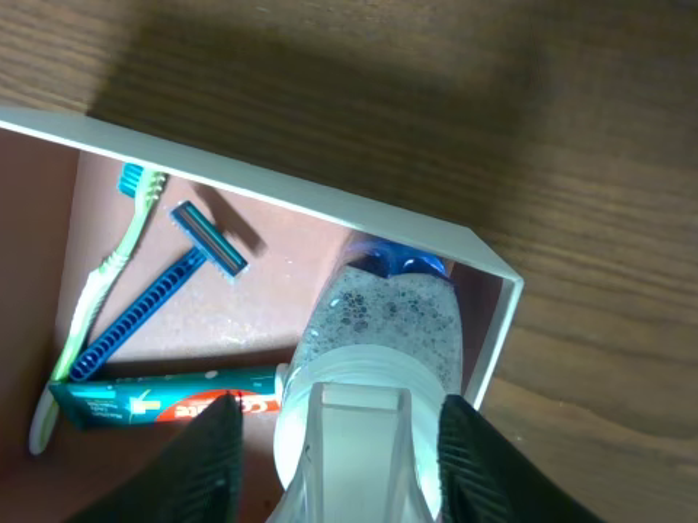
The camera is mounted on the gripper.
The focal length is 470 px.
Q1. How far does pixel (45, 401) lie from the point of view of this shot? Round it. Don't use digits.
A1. Twenty-four centimetres.

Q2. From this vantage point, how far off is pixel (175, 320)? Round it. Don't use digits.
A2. Twenty-four centimetres.

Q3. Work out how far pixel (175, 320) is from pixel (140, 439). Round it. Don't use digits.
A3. Seven centimetres.

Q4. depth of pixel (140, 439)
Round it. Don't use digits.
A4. Twenty-five centimetres.

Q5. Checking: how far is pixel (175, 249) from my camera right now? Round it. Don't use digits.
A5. Twenty-three centimetres.

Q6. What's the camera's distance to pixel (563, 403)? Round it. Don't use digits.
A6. Twenty-three centimetres.

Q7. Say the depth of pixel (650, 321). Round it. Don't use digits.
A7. Twenty-two centimetres.

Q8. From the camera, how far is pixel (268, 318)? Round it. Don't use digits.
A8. Twenty-three centimetres.

